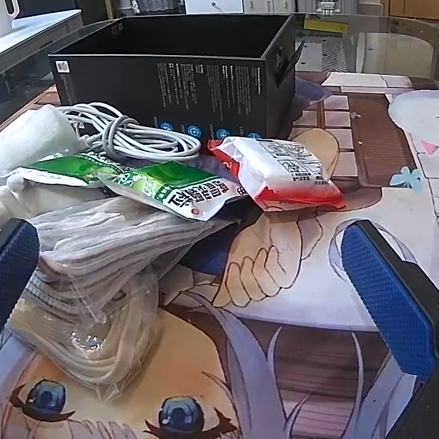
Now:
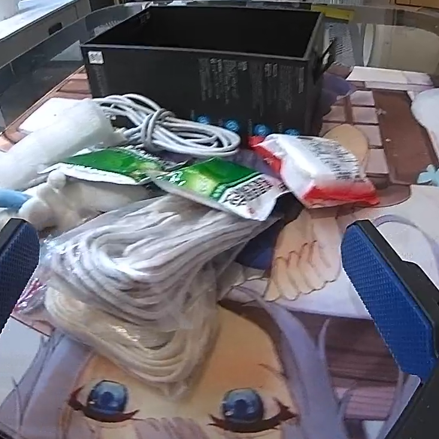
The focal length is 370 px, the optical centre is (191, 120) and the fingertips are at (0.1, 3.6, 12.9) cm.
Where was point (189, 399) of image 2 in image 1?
[123, 403]
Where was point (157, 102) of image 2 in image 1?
[120, 110]
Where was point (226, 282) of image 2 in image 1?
[173, 286]
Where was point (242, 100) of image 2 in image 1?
[202, 105]
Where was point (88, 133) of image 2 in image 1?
[49, 139]
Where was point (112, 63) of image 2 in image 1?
[78, 71]
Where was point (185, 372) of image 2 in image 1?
[119, 374]
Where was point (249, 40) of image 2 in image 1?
[214, 45]
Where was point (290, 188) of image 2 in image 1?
[247, 191]
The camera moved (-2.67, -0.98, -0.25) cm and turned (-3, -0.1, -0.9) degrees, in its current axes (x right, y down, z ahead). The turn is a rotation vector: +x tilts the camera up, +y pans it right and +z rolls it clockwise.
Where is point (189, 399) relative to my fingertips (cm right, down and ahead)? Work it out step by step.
Same point in image 1: (123, 403)
Lens distortion: too large to triangulate
Estimated depth ≈ 12.2 cm
Right of the camera ≈ -0.1 cm
Down from the camera ≈ 11.6 cm
From the fingertips = (right, down, depth) - fingertips = (-0.1, 11.6, 12.2) - (0.1, 3.6, 12.9) = (-0.2, 8.0, -0.7) cm
If I closed now, would that point be between the fingertips? no
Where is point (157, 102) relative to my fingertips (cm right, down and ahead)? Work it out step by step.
Same point in image 1: (120, 110)
Lens distortion: small
Corrected for the turn = (120, 110) rotated by (3, 0.1, 0.9) degrees = (121, 89)
Disparity in x = 121 - 157 = -36 px
Pixels from centre = 121 - 191 = -70 px
Depth = (focal length * move right - pixels from centre * move ahead) / disparity = (370 * (-2.67) - (-70) * (-0.25)) / (-36) = (-987.9 - 17.5) / (-36) = -1005.4 / (-36) = 27.9 cm
Right of the camera = (x - centre x) * depth / focal length = (157 - 191) * 27.9 / 370 = -2.6 cm
Down from the camera = (y - centre y) * depth / focal length = (102 - 120) * 27.9 / 370 = -1.4 cm
From the fingertips = (right, down, depth) - fingertips = (-2.6, -1.4, 27.9) - (0.1, 3.6, 12.9) = (-2.7, -5.0, 15.0) cm
If I closed now, would that point be between the fingertips? no
